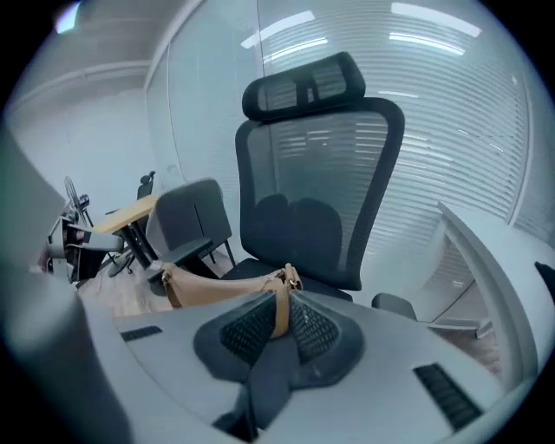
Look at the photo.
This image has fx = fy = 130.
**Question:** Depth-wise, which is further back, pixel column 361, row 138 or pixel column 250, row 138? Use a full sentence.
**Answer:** Between pixel column 361, row 138 and pixel column 250, row 138, the greater distance from the camera belongs to pixel column 250, row 138.

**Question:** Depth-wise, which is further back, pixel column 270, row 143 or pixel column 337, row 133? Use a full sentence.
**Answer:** Between pixel column 270, row 143 and pixel column 337, row 133, the greater distance from the camera belongs to pixel column 270, row 143.

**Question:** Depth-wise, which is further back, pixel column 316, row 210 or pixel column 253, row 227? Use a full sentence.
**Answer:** Between pixel column 316, row 210 and pixel column 253, row 227, the greater distance from the camera belongs to pixel column 253, row 227.

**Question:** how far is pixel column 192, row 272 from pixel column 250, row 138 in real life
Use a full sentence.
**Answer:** A string stretched from pixel column 250, row 138 to pixel column 192, row 272 would measure 52.4 cm.

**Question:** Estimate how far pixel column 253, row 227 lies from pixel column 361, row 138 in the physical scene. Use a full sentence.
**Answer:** Measured in 3D, the distance from pixel column 361, row 138 to pixel column 253, row 227 is 43.4 cm.

